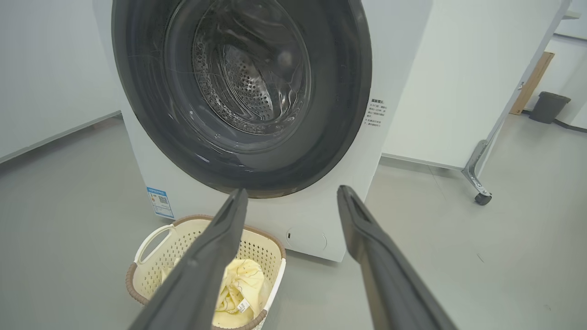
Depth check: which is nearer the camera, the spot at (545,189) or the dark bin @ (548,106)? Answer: The spot at (545,189)
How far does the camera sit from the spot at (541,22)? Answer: ~30.0 inches
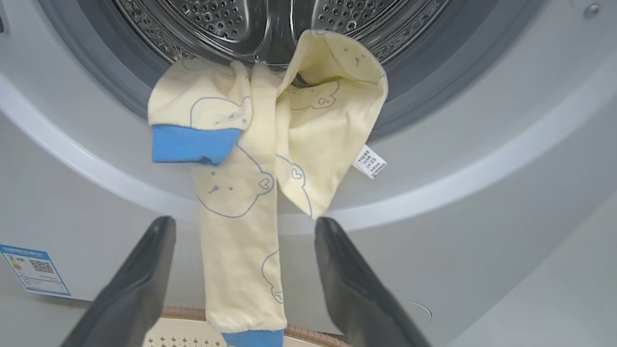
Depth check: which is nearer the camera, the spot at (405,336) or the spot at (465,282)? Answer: The spot at (405,336)
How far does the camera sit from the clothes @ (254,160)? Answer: ~11.0 inches
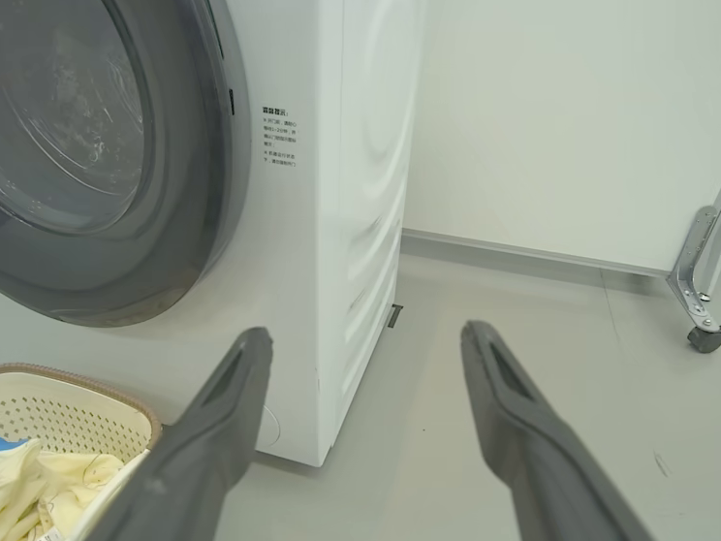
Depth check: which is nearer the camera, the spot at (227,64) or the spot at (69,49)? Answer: The spot at (227,64)
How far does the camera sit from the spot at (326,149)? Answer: ~16.1 inches
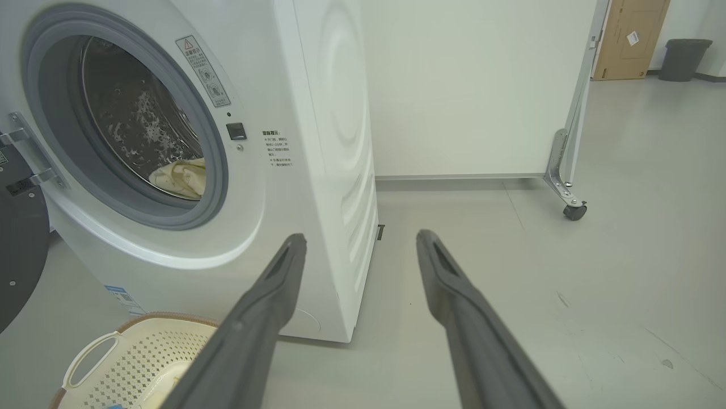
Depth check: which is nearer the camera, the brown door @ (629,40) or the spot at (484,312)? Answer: The spot at (484,312)
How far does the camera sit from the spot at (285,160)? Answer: ~13.9 inches
